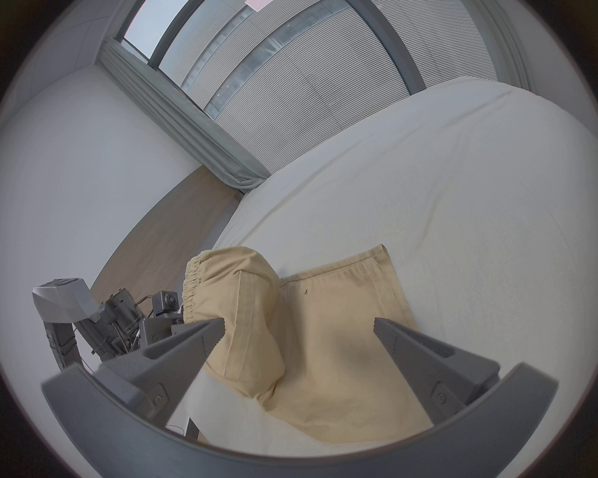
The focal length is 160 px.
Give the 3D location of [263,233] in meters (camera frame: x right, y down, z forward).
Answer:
(-0.131, -0.024, 0.604)

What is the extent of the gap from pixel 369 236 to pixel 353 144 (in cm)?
53.4

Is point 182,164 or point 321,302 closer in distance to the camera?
point 321,302

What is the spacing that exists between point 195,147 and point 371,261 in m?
1.448

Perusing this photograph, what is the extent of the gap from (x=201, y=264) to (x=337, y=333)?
8.52 inches

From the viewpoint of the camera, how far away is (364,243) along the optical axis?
28.5cm

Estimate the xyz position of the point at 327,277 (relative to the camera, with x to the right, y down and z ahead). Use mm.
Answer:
(53, 71, 293)

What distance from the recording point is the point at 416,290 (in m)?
0.180

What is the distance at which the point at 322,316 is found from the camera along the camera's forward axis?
0.249 metres

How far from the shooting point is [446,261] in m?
0.170

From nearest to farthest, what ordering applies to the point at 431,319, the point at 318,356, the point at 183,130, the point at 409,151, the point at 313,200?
1. the point at 431,319
2. the point at 318,356
3. the point at 409,151
4. the point at 313,200
5. the point at 183,130

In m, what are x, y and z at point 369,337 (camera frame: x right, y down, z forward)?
(0.094, 0.129, 0.183)

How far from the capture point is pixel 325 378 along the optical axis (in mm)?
179

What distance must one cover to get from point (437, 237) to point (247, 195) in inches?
52.73

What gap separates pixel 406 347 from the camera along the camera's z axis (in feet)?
0.195

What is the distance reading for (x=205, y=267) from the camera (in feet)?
0.631

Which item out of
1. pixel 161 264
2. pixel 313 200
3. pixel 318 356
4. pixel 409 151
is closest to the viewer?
pixel 318 356

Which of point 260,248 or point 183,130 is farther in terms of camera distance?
point 183,130

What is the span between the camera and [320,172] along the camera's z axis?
0.632 metres

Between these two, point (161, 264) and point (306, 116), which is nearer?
point (161, 264)

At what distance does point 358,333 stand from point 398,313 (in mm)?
61

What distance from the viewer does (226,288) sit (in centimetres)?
17.8

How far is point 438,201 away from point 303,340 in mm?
334
